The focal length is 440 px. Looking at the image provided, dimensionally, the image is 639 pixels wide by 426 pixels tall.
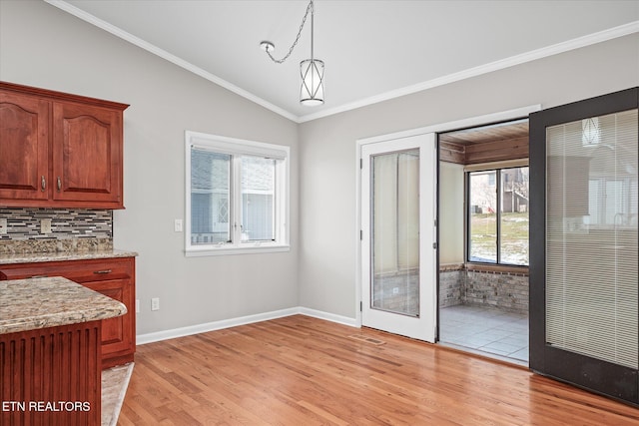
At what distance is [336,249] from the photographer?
515 cm

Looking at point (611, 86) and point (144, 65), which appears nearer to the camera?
point (611, 86)

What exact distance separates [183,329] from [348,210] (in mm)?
2212

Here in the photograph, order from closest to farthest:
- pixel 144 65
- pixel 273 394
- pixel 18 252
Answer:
1. pixel 273 394
2. pixel 18 252
3. pixel 144 65

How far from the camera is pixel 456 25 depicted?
3301 millimetres

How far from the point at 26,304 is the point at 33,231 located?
2782mm

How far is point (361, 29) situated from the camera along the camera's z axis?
3.56 meters

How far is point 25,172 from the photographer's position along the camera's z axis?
3328mm

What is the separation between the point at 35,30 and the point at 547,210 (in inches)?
175

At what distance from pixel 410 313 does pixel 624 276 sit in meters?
1.96

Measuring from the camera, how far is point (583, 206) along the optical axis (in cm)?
320

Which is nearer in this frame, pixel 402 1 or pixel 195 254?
pixel 402 1

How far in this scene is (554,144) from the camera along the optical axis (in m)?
3.36

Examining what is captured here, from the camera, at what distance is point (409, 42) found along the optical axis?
3.62 m

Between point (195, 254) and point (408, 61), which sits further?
point (195, 254)

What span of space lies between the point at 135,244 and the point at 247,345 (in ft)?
4.75

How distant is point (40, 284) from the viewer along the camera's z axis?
68.1 inches

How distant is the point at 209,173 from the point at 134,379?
2.32 metres

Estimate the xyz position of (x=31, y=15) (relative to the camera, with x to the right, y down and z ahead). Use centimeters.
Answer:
(-242, -166, 366)

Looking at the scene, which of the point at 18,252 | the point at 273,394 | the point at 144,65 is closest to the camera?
the point at 273,394

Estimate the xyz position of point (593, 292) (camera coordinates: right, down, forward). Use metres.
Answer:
(1.96, 0.57, 3.11)

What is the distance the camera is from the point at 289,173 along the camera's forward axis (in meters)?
5.54

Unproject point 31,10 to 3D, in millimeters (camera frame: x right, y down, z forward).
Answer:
(-2420, -1703, 3660)
